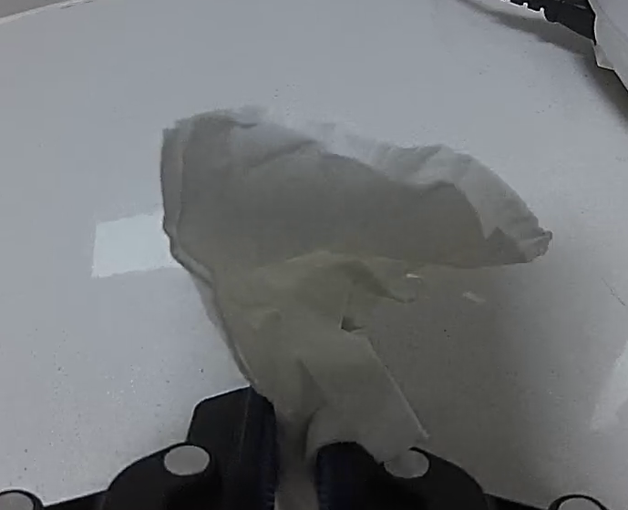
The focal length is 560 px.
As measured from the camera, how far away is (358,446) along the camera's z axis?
8.4 cm

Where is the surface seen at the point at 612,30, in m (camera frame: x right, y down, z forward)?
(0.119, -0.087, 0.187)

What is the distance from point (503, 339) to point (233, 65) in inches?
6.43

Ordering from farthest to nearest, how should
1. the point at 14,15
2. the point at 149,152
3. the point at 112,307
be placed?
1. the point at 14,15
2. the point at 149,152
3. the point at 112,307

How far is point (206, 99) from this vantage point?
0.731 feet

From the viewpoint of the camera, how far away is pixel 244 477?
79 mm

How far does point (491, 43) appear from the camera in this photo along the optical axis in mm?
244

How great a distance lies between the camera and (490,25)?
9.97 inches

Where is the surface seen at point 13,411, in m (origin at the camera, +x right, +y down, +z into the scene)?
(-0.087, 0.047, 0.142)

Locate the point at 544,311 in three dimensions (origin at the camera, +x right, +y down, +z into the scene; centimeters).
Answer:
(6.9, 1.8, 15.9)

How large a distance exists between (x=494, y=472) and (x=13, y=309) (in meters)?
0.152

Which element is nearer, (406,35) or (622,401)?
(622,401)

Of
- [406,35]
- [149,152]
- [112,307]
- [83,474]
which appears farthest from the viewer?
[406,35]

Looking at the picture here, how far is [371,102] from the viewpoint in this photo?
218 millimetres

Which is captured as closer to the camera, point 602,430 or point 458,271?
point 602,430

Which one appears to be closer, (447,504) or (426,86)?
(447,504)

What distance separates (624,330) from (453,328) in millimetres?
56

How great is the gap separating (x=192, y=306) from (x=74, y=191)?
0.237 feet

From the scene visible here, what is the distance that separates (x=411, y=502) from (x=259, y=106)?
177 millimetres

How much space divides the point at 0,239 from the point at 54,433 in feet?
0.263

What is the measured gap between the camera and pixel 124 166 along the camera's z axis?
20.1 cm

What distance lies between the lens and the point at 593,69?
23.3 cm

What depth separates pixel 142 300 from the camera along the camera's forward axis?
0.166 metres
